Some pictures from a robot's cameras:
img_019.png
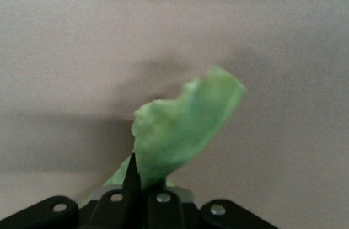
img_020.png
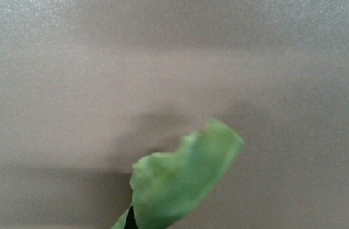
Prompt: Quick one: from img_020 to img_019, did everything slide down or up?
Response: up

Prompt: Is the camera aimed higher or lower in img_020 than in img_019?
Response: higher

